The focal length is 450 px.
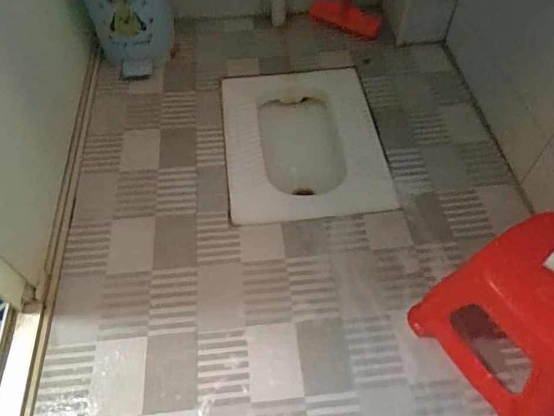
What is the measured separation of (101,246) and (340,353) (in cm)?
59.0

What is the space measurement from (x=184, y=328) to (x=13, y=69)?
72.0cm

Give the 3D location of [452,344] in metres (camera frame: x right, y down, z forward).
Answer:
(0.315, 0.245, 0.807)

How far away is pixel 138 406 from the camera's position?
0.83 meters

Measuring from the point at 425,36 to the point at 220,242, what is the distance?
37.72 inches

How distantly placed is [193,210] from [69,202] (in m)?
0.31

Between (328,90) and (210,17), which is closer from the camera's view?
(328,90)

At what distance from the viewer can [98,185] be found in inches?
46.23

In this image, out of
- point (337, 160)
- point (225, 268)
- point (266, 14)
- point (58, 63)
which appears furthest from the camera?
point (266, 14)

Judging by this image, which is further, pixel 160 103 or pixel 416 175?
pixel 160 103

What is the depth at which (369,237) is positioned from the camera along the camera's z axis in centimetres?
105.8

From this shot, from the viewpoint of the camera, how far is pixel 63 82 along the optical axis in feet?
3.79

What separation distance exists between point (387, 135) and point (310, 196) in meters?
0.31

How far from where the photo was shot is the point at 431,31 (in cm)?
143.3

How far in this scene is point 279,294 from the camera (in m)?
0.98

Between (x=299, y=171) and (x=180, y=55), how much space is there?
1.763 ft

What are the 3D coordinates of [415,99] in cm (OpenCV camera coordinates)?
(41.1, -32.1, 133.4)

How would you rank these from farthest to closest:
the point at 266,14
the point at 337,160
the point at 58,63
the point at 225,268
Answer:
the point at 266,14 > the point at 337,160 > the point at 58,63 > the point at 225,268

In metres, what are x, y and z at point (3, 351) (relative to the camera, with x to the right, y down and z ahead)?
(-0.545, 0.286, 0.899)

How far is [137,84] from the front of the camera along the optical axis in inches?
53.81

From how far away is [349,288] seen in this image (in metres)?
0.98

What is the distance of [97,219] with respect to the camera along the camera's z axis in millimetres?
1102

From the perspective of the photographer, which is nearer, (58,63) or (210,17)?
(58,63)
